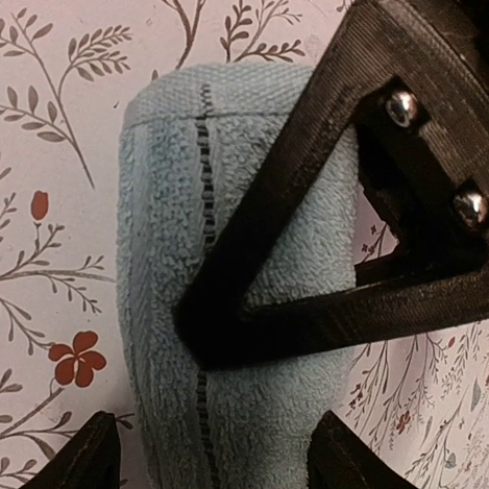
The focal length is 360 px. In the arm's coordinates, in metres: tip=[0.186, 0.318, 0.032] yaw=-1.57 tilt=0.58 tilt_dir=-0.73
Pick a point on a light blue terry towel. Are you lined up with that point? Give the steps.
Light blue terry towel: pixel (226, 435)
Going straight down, the gripper lands at: (210, 427)
Offset right in the image ≈ -0.002 m
Offset up in the image ≈ 0.007 m, after correcting for the viewing angle (in raw pixels, the point is below the landing spot)
Image right, in the arm's axes = (cos(yaw), sin(yaw)) = (cos(-1.57), sin(-1.57)) = (0.001, -1.000)
Image up, in the arm's axes = (-sin(yaw), cos(yaw)) = (1.000, 0.001)
Move = offset right * image right + offset up * image up = -0.002 * (0.001, -1.000) + 0.007 * (1.000, 0.001) = (0.007, 0.002) m
Target = tip + move = (0.186, 0.318) + (0.007, 0.002) = (0.193, 0.320) m
Distance to move = sqrt(0.007^2 + 0.002^2) = 0.007 m
Lined up (within 0.02 m)? 0.007 < 0.02, so yes
